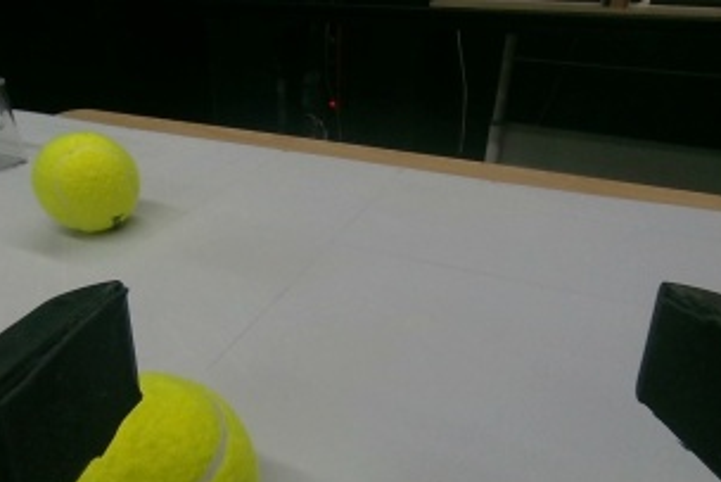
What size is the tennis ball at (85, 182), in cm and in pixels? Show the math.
True span ≈ 6.3 cm
Opposite edges: (85, 131), (85, 231)
Apparent span = 231 − 131 = 100 px
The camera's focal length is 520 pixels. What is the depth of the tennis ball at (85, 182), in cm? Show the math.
Distance from the camera = focal length × true span ÷ apparent span = 520 × 6.3 ÷ 100 = 32.8 cm
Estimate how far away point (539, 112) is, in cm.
149.3
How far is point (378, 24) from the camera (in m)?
1.535
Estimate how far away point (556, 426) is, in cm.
20.7
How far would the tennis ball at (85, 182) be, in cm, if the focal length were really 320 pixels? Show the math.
Distance from the camera = focal length × true span ÷ apparent span = 320 × 6.3 ÷ 100 = 20.2 cm
